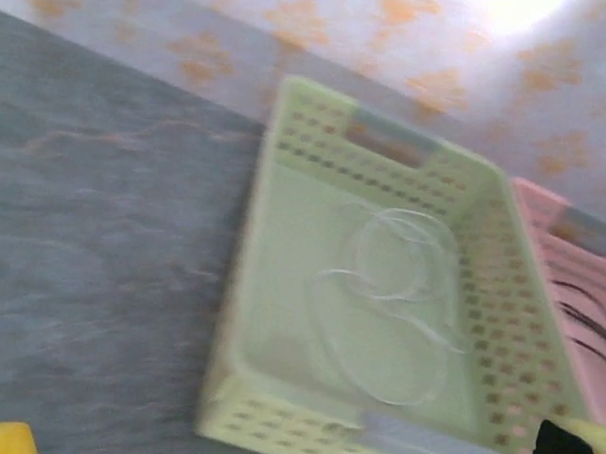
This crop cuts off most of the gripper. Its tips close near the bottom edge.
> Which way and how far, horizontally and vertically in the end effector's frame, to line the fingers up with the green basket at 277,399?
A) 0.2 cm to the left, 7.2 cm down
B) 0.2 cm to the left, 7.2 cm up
A
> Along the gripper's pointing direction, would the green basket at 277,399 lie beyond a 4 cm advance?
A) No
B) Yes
B
